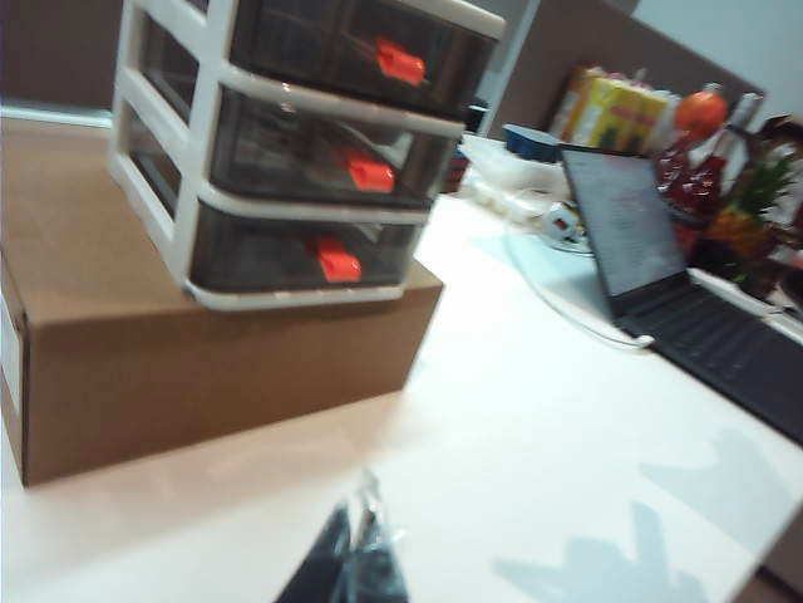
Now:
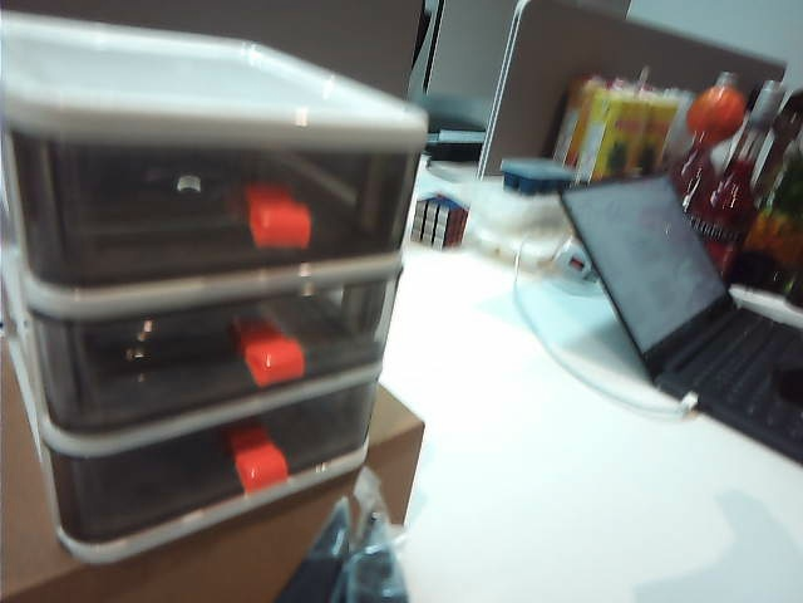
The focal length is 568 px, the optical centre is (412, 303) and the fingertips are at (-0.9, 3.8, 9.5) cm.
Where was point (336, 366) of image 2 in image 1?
[400, 204]
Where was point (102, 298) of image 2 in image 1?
[269, 85]
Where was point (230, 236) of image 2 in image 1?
[360, 71]
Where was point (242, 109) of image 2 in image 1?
out of view
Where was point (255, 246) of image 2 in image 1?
[382, 78]
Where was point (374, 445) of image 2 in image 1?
[407, 289]
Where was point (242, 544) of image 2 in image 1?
[305, 335]
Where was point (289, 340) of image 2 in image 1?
[380, 165]
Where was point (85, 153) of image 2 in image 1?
out of view
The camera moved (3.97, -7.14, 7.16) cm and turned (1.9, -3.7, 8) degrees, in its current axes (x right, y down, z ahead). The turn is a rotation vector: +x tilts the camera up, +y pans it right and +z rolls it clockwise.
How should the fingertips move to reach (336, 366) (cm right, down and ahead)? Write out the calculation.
Match in image 1: (400, 204)
Lens distortion: small
Corrected for the turn = (400, 204) rotated by (-1.9, 3.7, -8) degrees = (424, 223)
Shift in y = 223 - 366 = -143 px
Pixels from centre = 223 - 303 = -80 px
Depth = (focal length × move down - pixels from centre × move ahead) / shift = (568 × (-7.14) - (-80) × 7.16) / (-143) = (-4055.52 - (-572.8)) / (-143) = -3482.72 / (-143) = 24.4 cm
Right of the camera = (x - centre x) × depth / focal length = (336 - 412) × 24.4 / 568 = -3.3 cm
Down from the camera = (y - centre y) × depth / focal length = (366 - 303) × 24.4 / 568 = 2.7 cm
From the fingertips = (right, down, depth) - fingertips = (-3.3, 2.7, 24.4) - (-0.9, 3.8, 9.5) = (-2.4, -1.1, 14.9) cm
Between the fingers? no
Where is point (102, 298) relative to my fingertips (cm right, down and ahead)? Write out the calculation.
Match in image 1: (269, 85)
Lens distortion: small
Corrected for the turn = (269, 85) rotated by (-1.9, 3.7, -8) degrees = (282, 128)
Shift in x = 282 - 102 = 180 px
Pixels from centre = 282 - 412 = -130 px
Depth = (focal length × move right - pixels from centre × move ahead) / shift = (568 × 3.97 - (-130) × 7.16) / 180 = (2254.96 - (-930.8)) / 180 = 3185.76 / 180 = 17.7 cm
Right of the camera = (x - centre x) × depth / focal length = (102 - 412) × 17.7 / 568 = -9.7 cm
Down from the camera = (y - centre y) × depth / focal length = (298 - 303) × 17.7 / 568 = -0.2 cm
From the fingertips = (right, down, depth) - fingertips = (-9.7, -0.2, 17.7) - (-0.9, 3.8, 9.5) = (-8.8, -4.0, 8.2) cm
Between the fingers? no
